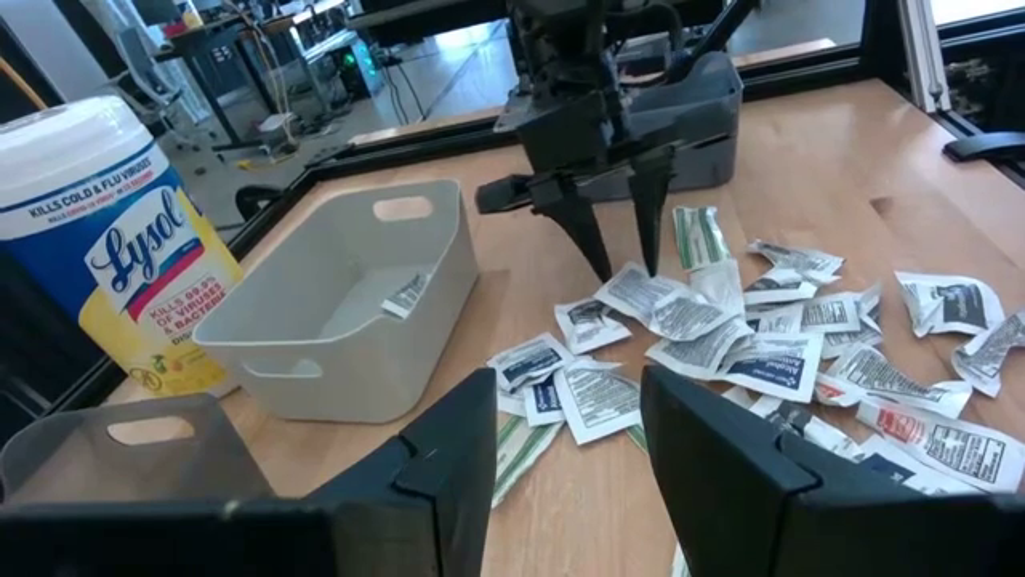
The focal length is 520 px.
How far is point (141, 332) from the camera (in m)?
0.349
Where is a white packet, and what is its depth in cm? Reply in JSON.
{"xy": [969, 451], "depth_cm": 22.3}
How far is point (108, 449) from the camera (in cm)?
30.0
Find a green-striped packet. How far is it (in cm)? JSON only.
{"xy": [702, 247], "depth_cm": 39.5}
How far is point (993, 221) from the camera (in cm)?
33.6
